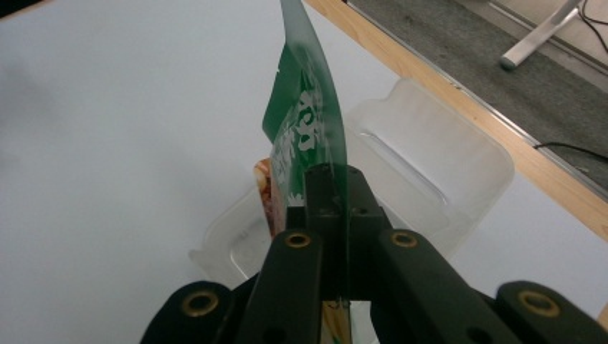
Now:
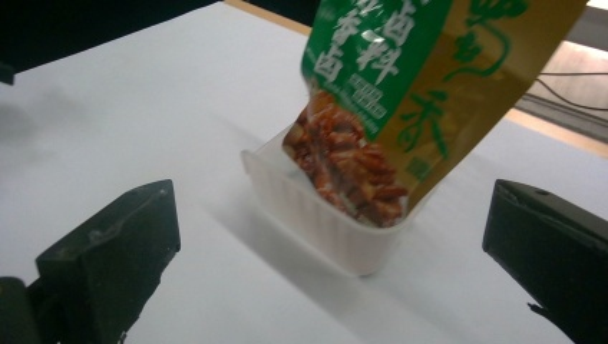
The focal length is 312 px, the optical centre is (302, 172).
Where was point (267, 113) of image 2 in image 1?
[249, 129]
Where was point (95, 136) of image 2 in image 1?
[63, 140]
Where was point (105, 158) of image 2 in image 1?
[73, 172]
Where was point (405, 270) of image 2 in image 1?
out of view
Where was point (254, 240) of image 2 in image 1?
hidden
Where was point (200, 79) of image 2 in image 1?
[180, 67]
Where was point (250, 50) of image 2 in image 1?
[242, 26]
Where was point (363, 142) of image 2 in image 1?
hidden
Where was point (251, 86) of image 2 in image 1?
[237, 85]
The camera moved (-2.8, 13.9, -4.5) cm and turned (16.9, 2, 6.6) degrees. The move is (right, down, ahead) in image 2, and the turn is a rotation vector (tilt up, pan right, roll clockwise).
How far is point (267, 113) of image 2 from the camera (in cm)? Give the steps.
Match in image 1: (249, 129)
Lens distortion: small
With the camera's turn undone = (249, 129) rotated by (-16.9, -2, -6.6) degrees = (238, 229)
Parallax in y = 229 - 113 = 116 px
Pixels from centre = 229 - 172 = 57 px
Depth = (focal length × move down - pixels from centre × move ahead) / parallax = (312 × 13.9 - 57 × (-4.5)) / 116 = (4336.8 - (-256.5)) / 116 = 4593.3 / 116 = 39.6 cm
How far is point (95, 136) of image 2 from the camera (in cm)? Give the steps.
Match in image 1: (63, 140)
Lens distortion: small
With the camera's turn undone = (63, 140) rotated by (-16.9, -2, -6.6) degrees = (42, 263)
Parallax in y = 263 - 136 = 127 px
Pixels from centre = 263 - 172 = 91 px
Depth = (focal length × move down - pixels from centre × move ahead) / parallax = (312 × 13.9 - 91 × (-4.5)) / 127 = (4336.8 - (-409.5)) / 127 = 4746.3 / 127 = 37.4 cm
